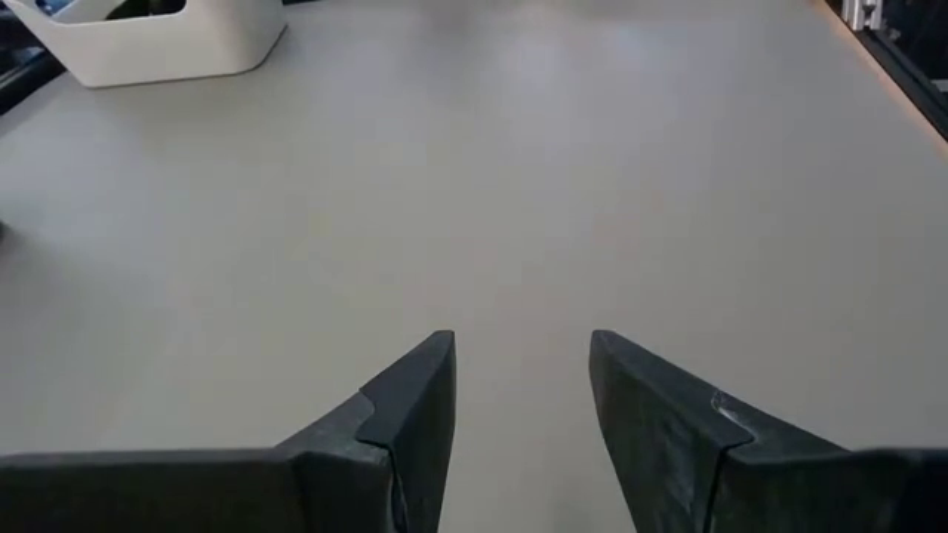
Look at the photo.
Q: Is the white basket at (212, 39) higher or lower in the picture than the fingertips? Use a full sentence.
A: The white basket at (212, 39) is higher in the picture.
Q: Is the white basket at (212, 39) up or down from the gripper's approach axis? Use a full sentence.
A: In the gripper's frame, pointing straight at the white basket at (212, 39) requires the gripper to move up.
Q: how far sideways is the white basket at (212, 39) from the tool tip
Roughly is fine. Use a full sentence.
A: The left-right offset of the white basket at (212, 39) with respect to the end effector is 9 inches to the left.
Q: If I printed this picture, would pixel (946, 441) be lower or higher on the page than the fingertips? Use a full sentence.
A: Pixel (946, 441) is lower in the picture.
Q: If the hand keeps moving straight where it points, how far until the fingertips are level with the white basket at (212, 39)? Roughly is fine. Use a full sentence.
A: Ignoring sideways offset, the white basket at (212, 39) is ahead of the fingertips along the approach axis by 14 inches.
